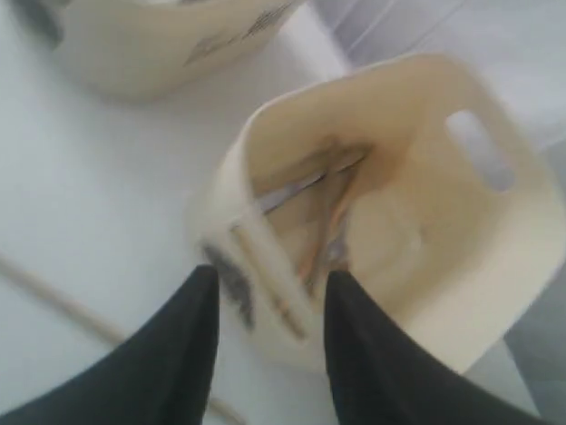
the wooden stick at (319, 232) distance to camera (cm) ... 38.8
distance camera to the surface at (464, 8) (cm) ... 45.0
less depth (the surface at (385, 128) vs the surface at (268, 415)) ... surface at (268, 415)
